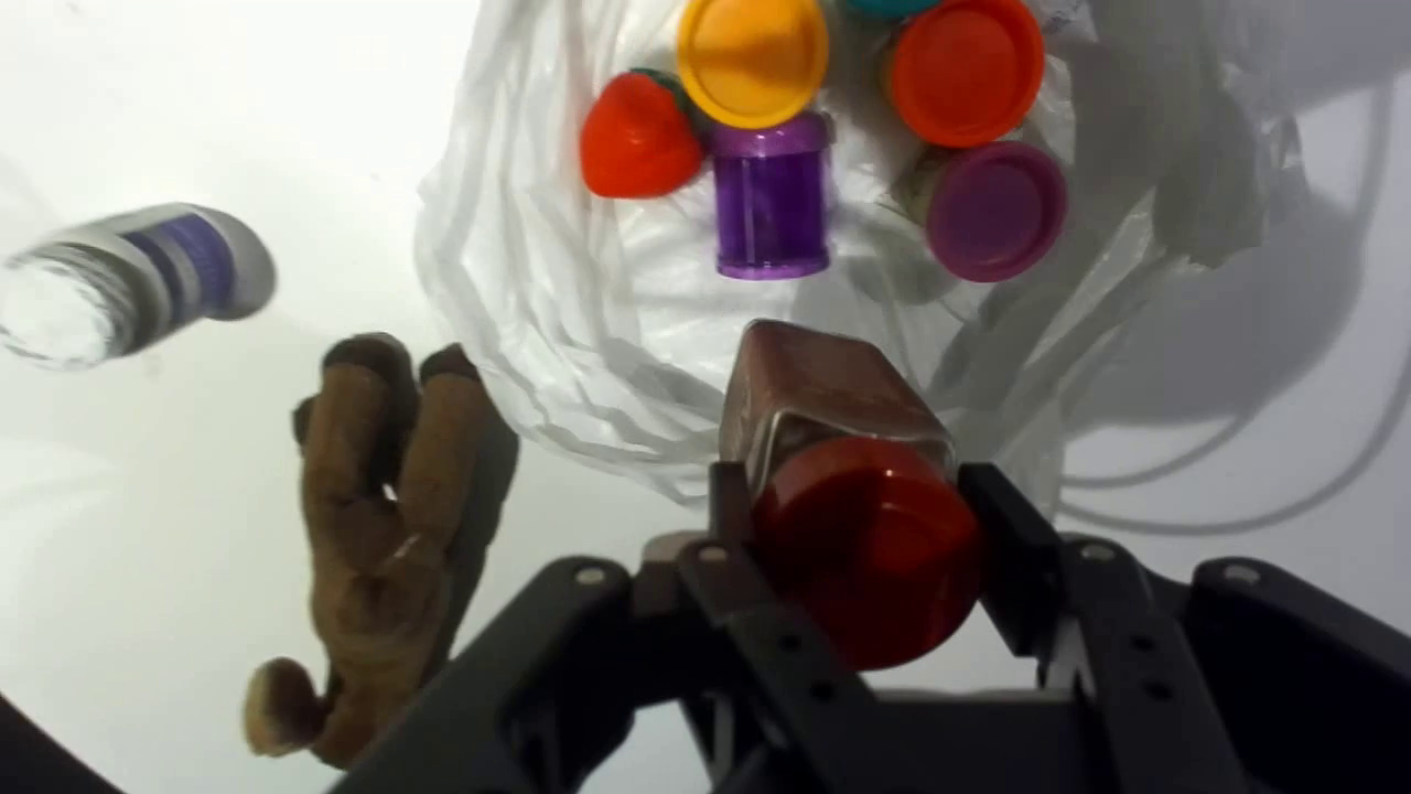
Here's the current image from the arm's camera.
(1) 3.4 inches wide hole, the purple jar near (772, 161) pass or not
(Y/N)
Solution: Y
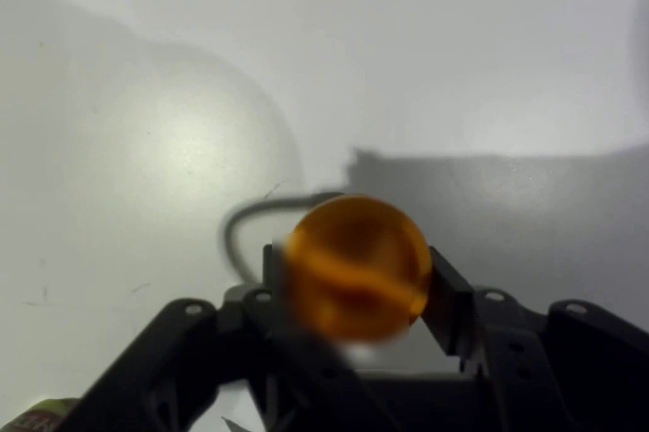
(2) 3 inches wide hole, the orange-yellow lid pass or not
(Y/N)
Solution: Y
